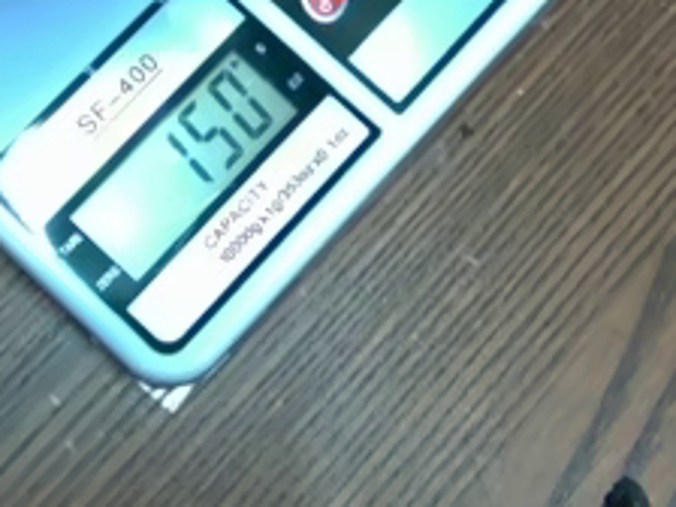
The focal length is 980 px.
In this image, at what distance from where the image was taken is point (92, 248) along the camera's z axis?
200mm

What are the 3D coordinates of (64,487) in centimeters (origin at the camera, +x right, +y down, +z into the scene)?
(-5.9, 5.1, 20.6)

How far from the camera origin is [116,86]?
8.11 inches

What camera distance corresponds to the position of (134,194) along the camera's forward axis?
20.4 centimetres

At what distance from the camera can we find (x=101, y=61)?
0.206m

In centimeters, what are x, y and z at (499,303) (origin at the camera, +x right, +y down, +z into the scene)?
(3.4, 1.1, 23.1)

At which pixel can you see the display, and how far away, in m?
(215, 128), 0.210 m

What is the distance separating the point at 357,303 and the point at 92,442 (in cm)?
6.6

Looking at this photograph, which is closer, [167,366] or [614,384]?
[167,366]

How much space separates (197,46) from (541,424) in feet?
0.362

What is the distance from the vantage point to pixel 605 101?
24.5 cm

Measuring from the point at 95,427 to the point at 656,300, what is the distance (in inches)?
5.00

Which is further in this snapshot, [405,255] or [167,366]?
[405,255]

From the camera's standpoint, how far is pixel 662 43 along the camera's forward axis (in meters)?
0.251

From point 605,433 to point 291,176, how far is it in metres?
0.087

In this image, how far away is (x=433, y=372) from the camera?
0.739 feet

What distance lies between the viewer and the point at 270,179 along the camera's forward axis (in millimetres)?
212
